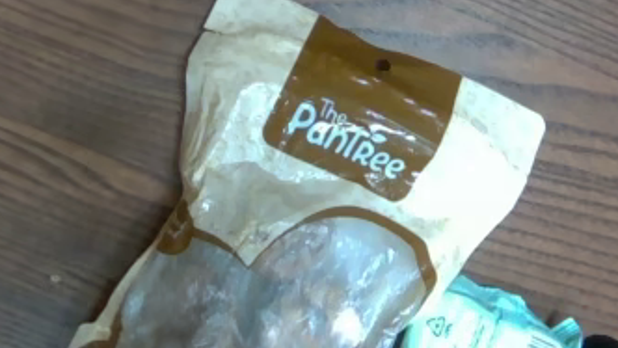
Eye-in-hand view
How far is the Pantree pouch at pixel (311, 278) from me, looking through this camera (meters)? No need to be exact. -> About 0.25 meters.
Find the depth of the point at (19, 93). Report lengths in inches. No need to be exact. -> About 10 inches.
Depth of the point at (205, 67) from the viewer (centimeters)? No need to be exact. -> About 25 centimeters.
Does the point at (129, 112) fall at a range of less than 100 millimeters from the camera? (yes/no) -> No.
